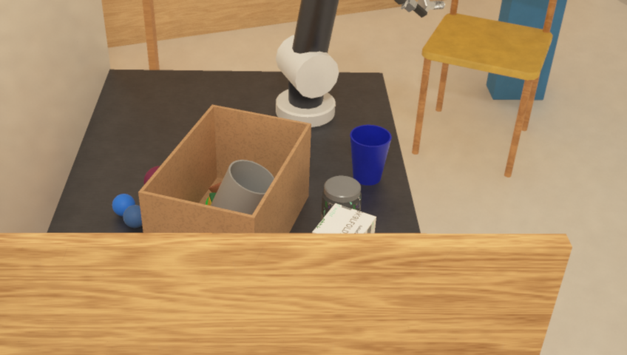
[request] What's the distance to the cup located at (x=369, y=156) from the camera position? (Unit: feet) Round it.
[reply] It's 5 feet away.
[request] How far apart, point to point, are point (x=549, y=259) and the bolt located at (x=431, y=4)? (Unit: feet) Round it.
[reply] Approximately 4 feet.
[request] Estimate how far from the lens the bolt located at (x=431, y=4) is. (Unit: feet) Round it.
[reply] 6 feet from the camera.
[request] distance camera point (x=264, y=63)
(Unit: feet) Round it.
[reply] It's 12 feet away.
